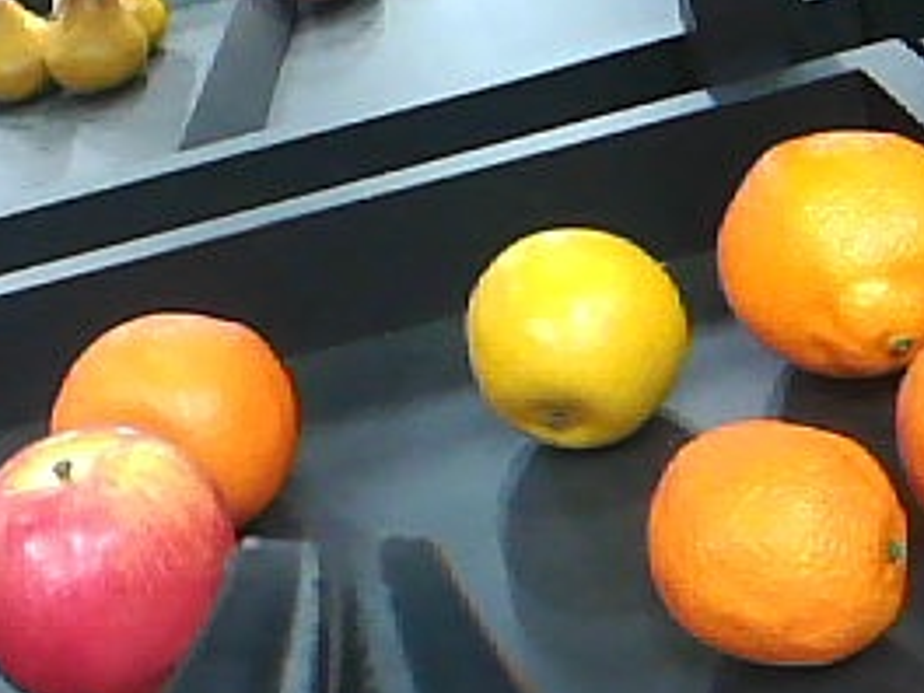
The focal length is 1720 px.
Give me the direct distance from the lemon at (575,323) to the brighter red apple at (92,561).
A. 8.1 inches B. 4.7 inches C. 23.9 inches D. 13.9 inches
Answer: A. 8.1 inches
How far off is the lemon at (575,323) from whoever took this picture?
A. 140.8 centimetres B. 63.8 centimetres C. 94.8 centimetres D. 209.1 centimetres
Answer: B. 63.8 centimetres
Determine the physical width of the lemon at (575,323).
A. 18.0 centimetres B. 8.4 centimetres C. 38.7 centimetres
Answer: B. 8.4 centimetres
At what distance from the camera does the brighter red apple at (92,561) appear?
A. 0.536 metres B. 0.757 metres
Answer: A. 0.536 metres
